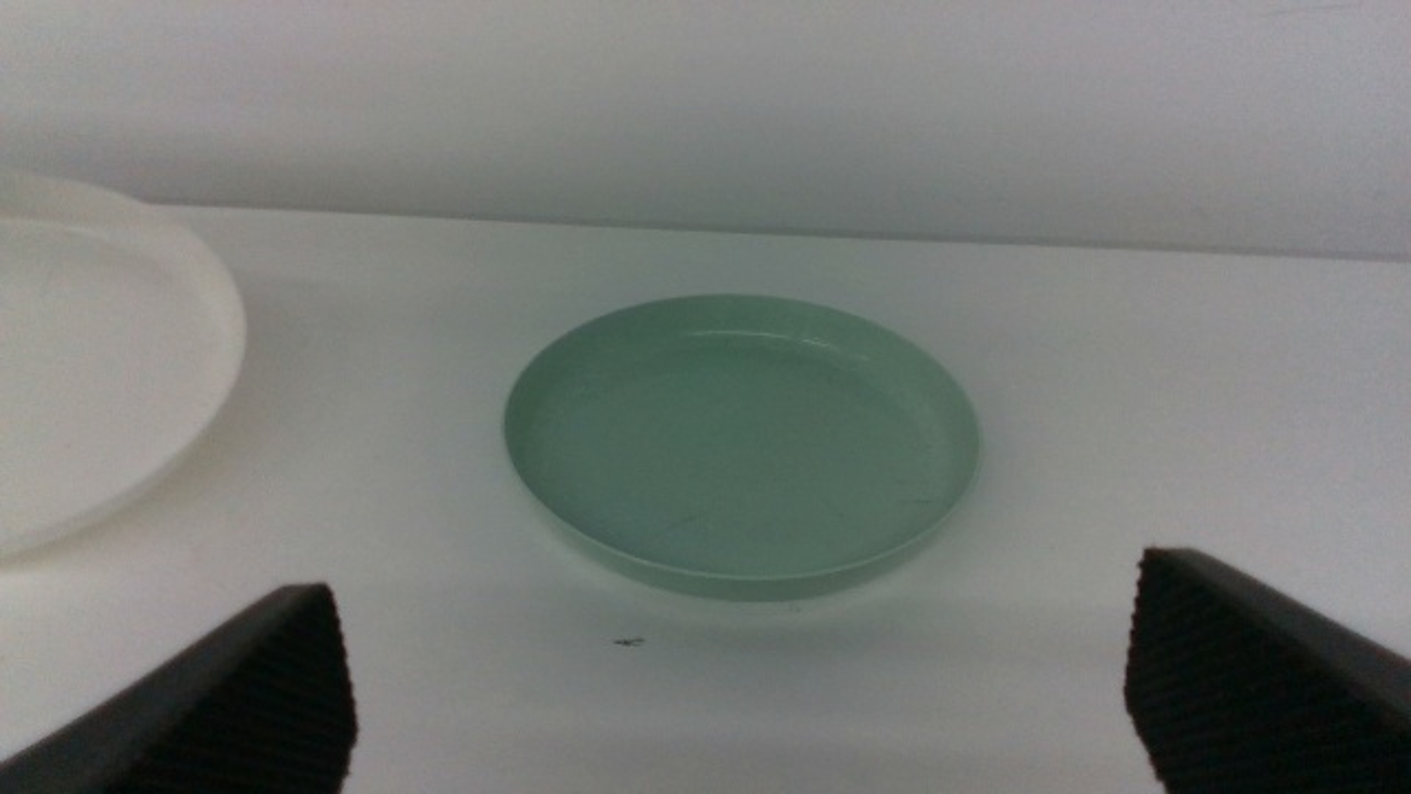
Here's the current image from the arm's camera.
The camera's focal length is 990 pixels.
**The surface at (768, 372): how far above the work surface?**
0.0 cm

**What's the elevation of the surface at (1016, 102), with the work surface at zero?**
7.0 cm

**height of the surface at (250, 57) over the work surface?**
6.8 cm

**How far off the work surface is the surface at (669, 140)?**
3.5 cm

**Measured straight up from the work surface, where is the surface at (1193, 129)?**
6.0 cm

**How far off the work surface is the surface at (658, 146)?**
3.1 cm

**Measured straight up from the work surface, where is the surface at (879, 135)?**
4.6 cm

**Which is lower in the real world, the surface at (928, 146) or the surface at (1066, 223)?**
the surface at (1066, 223)

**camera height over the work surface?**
25.3 cm

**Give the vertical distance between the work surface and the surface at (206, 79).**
5.4 cm

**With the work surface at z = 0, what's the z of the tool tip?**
15.8 cm

